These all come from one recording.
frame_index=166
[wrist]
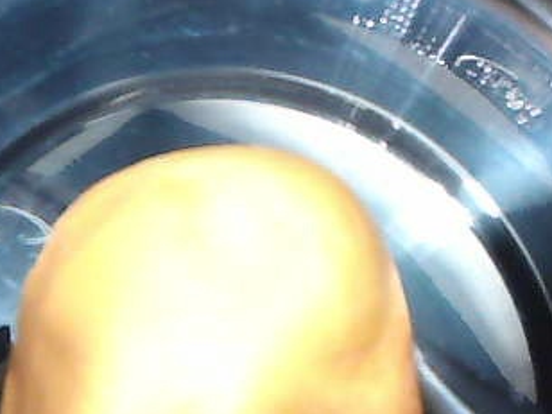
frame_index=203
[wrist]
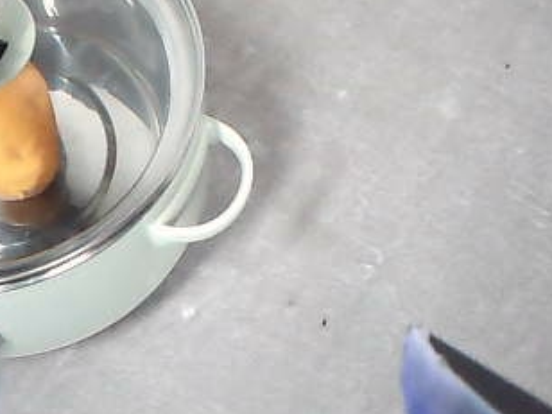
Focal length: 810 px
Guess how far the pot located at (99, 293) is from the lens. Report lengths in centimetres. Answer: About 41.6 cm.
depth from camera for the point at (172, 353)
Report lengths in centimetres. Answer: About 49.8 cm.
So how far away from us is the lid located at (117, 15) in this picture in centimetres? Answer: About 46.5 cm.
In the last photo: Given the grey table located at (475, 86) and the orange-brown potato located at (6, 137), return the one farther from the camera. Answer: The grey table.
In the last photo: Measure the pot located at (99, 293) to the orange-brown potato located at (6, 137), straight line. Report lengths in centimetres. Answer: About 10.2 cm.
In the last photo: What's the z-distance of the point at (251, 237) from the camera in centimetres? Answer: About 53.3 cm.
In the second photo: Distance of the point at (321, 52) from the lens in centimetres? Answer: About 59.5 cm.
